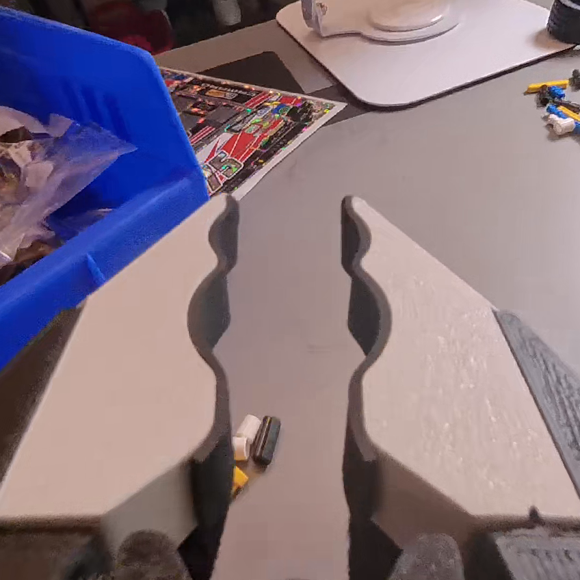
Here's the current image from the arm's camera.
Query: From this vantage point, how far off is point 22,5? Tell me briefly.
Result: In this image, the depth of point 22,5 is roughly 1.77 metres.
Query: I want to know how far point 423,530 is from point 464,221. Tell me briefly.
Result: The straight-line distance between point 423,530 and point 464,221 is 0.22 metres.
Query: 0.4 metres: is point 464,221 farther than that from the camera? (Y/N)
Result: N.
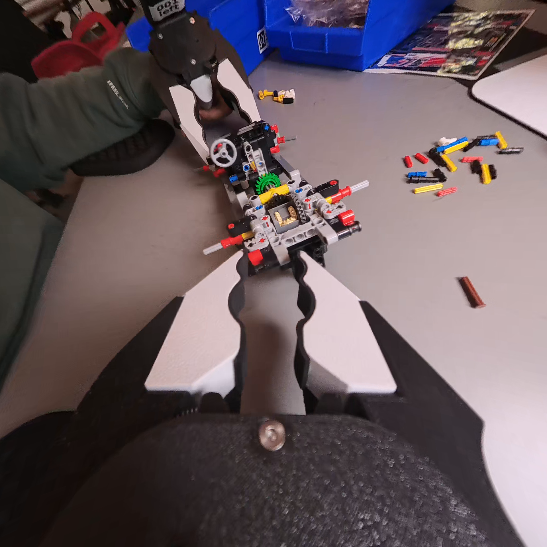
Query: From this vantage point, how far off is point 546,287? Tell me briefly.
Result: In this image, the depth of point 546,287 is roughly 0.16 metres.
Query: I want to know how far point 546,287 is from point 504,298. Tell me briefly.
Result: The straight-line distance between point 546,287 and point 504,298 is 0.03 metres.
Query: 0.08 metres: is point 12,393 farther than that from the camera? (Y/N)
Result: Y.
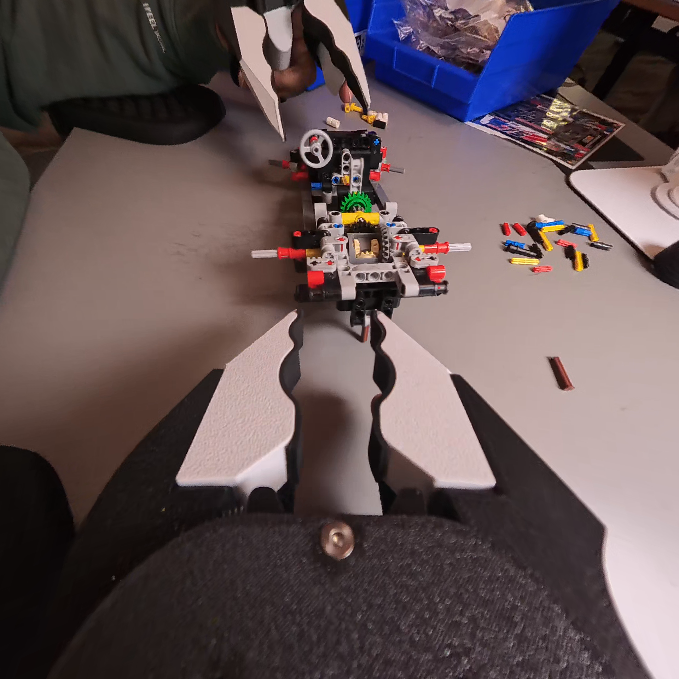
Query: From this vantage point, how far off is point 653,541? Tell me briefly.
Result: In this image, the depth of point 653,541 is roughly 0.15 metres.
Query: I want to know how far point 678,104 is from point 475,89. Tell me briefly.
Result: The straight-line distance between point 678,104 and point 475,89 is 1.88 metres.
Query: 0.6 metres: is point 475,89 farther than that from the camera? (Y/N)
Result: N.
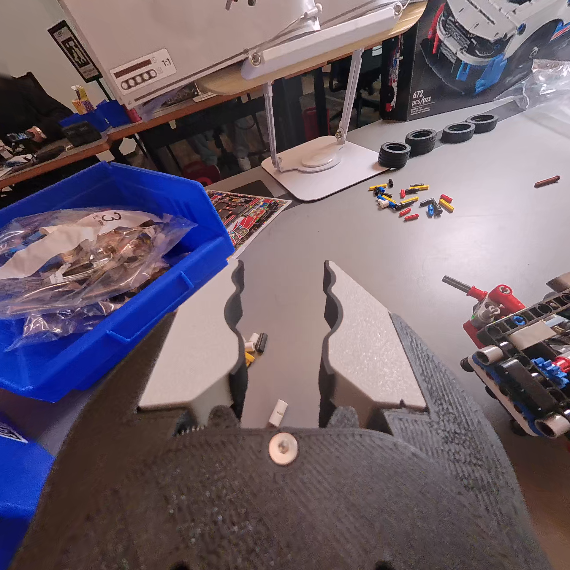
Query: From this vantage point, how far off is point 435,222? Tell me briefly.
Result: In this image, the depth of point 435,222 is roughly 0.27 metres.
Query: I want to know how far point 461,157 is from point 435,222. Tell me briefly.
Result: The straight-line distance between point 461,157 and point 435,222 is 0.16 metres.
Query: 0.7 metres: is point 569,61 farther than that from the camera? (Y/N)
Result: N.
